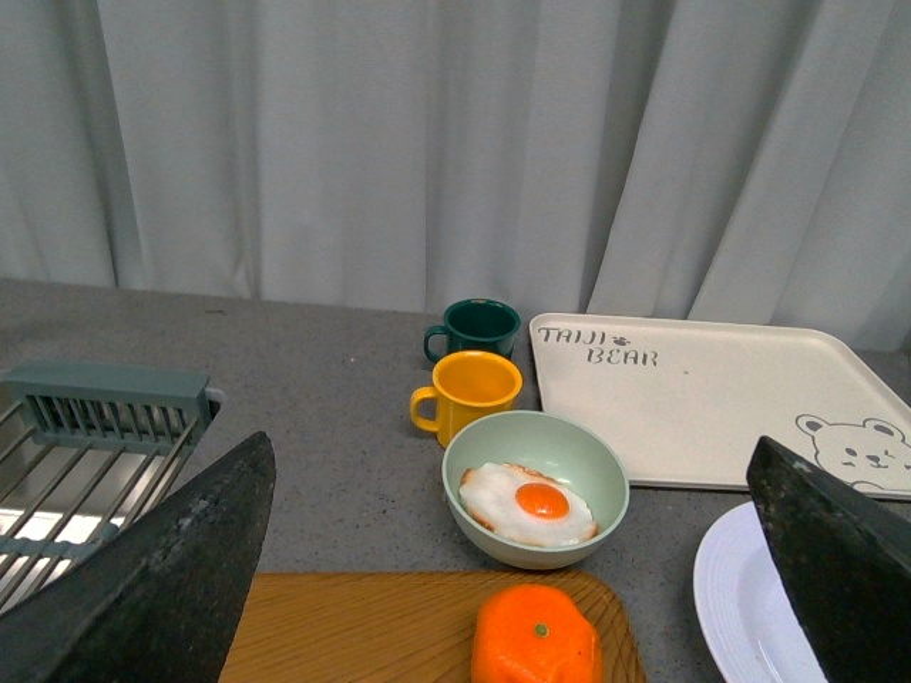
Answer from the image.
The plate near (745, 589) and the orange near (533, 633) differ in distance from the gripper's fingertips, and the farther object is the plate.
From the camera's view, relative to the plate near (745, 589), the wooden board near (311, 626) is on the left.
